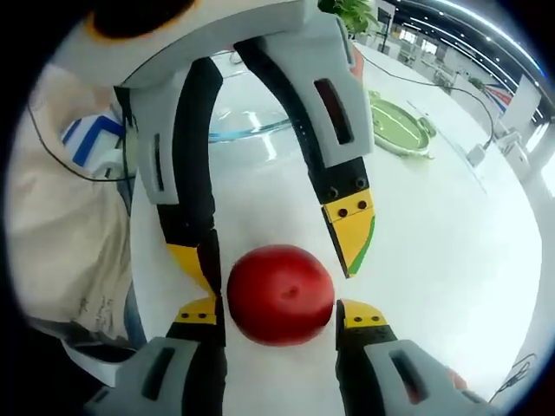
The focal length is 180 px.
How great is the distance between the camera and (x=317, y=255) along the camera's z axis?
0.495 feet

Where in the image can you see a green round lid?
(395,126)

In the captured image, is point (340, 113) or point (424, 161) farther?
point (424, 161)

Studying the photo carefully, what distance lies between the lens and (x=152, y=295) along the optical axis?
0.12 m

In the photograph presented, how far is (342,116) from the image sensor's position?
0.06m

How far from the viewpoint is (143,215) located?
0.16 m

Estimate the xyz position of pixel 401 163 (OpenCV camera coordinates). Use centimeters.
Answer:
(15.2, -6.9, 20.9)

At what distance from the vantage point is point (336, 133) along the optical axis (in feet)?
0.22

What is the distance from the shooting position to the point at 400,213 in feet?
0.57

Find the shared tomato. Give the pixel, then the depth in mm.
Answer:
(280, 294), 85 mm

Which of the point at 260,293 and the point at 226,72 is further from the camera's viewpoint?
the point at 226,72

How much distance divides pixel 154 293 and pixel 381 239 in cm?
22.0

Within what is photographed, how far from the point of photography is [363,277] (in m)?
0.14

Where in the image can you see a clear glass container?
[247, 121]

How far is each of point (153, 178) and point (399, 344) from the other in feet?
0.43

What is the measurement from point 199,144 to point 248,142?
146 millimetres

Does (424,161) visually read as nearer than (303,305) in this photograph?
No

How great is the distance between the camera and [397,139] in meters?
0.23

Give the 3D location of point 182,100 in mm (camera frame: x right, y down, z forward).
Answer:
(-46, -49, 58)

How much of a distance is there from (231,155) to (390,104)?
0.32 meters
